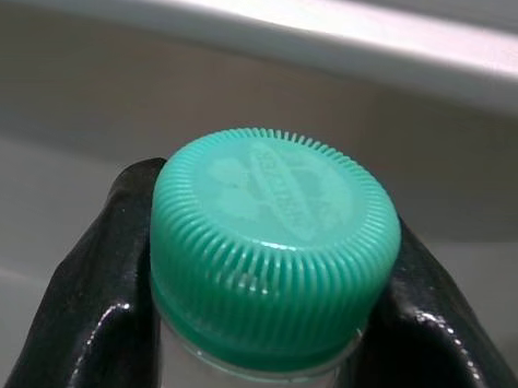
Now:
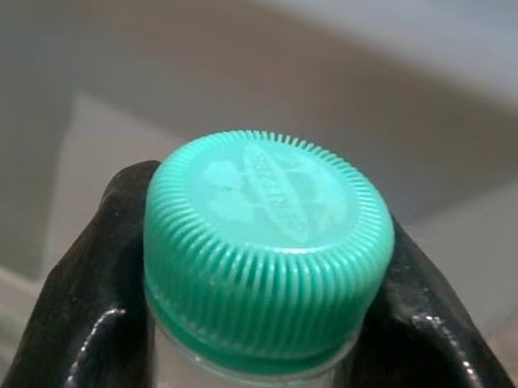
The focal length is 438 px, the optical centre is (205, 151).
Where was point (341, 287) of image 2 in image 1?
on the gripper
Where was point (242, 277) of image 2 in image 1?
moved
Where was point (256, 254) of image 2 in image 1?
moved
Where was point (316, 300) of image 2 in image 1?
on the gripper
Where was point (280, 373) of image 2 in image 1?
on the gripper
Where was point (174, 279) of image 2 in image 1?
on the gripper
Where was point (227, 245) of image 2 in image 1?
moved
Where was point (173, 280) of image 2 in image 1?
on the gripper
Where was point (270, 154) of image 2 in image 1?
moved
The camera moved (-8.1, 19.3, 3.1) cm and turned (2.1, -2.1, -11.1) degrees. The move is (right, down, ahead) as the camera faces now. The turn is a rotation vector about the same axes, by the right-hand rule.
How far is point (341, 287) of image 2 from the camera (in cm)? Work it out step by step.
In image 1: it moves with the camera, so can't triangulate
Depth by eye ≈ 5.5 cm
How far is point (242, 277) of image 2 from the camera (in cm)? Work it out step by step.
In image 1: it moved, so can't triangulate
Depth by eye ≈ 5.3 cm
